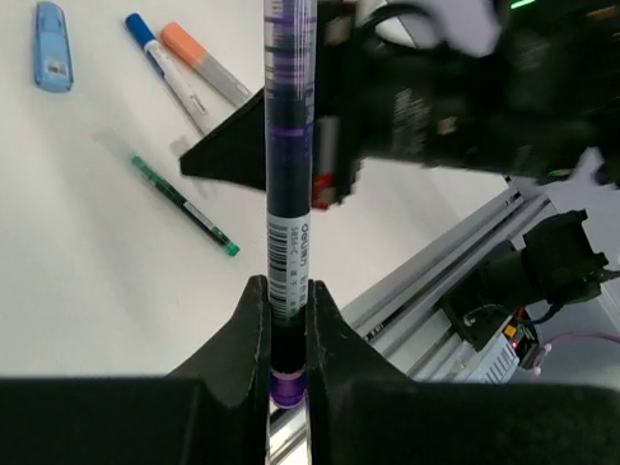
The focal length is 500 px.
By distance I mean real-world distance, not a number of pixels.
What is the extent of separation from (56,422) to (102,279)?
0.331 metres

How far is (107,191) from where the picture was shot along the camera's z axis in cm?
36.6

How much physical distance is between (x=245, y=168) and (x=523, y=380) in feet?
1.519

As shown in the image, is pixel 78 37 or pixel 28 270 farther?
pixel 78 37

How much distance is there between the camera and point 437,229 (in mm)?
607

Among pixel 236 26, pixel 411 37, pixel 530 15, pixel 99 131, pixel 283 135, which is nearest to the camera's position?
pixel 283 135

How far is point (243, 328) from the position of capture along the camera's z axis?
0.101m

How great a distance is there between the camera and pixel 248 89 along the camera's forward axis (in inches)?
19.37

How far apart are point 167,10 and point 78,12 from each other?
93mm

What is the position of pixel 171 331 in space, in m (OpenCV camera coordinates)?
(-0.099, 0.070, 0.352)

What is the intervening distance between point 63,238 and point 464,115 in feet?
0.875

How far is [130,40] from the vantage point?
1.448 feet

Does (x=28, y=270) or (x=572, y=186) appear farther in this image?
(x=572, y=186)

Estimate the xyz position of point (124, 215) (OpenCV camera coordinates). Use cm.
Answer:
(-13.8, -1.2, 36.6)

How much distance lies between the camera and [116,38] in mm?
432

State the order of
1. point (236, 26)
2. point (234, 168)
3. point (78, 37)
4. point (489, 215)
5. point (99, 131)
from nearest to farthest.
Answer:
point (234, 168) < point (99, 131) < point (78, 37) < point (236, 26) < point (489, 215)

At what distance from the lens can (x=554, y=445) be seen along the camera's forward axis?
3.2cm

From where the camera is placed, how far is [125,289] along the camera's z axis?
0.344 meters

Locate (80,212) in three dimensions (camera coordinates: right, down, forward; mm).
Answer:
(-163, -15, 348)

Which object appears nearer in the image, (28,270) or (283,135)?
(283,135)

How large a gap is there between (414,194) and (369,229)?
110 mm

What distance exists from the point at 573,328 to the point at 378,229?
36.3 cm

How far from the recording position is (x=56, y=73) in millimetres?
367
